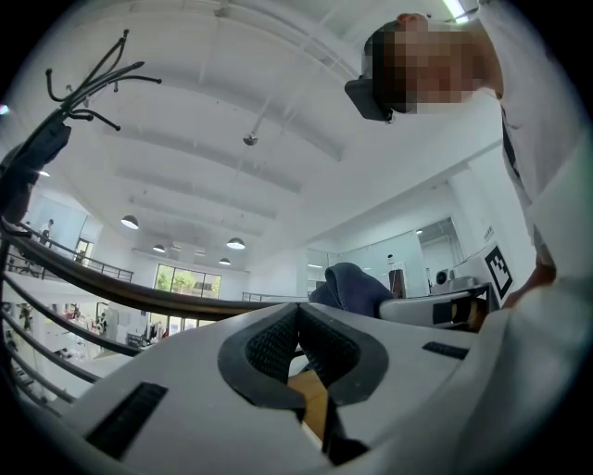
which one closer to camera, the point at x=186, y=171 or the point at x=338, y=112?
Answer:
point at x=338, y=112
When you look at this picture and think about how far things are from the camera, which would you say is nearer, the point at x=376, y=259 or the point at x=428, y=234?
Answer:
point at x=428, y=234
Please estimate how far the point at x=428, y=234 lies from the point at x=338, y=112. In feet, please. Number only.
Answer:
13.5
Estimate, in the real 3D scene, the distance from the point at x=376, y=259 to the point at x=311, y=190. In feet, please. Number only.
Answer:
10.4
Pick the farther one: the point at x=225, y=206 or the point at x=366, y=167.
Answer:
point at x=225, y=206
